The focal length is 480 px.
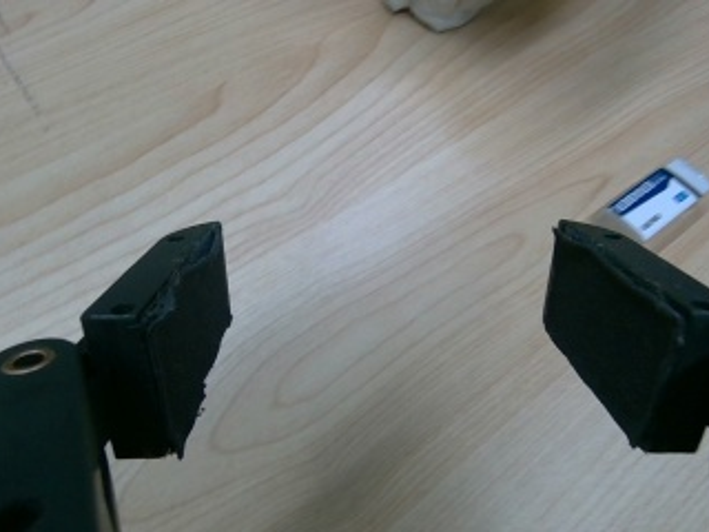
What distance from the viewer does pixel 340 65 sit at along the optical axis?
21.7 cm

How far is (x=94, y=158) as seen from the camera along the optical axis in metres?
0.187

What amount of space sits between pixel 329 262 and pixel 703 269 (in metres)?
0.135

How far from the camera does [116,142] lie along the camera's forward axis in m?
0.191

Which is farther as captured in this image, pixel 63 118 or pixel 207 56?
pixel 207 56

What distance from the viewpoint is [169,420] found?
75 millimetres

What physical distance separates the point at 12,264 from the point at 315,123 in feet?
0.402

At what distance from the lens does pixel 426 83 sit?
213 mm

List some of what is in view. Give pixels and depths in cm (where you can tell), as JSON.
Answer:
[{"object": "pouch", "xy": [442, 12]}, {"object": "eraser", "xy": [654, 200], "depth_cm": 17.1}]

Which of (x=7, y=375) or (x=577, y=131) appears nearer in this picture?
(x=7, y=375)

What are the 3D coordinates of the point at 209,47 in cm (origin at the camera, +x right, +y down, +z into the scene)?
(-6.7, -10.0, 22.1)

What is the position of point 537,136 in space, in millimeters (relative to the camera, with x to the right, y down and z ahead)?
(76, -54, 199)

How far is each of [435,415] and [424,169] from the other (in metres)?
0.094

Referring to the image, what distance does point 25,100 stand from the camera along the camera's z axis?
20.1 centimetres

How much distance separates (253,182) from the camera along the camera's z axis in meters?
0.184

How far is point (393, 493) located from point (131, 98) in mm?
185

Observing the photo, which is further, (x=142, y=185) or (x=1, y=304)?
(x=142, y=185)

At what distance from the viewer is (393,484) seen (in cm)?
13.5
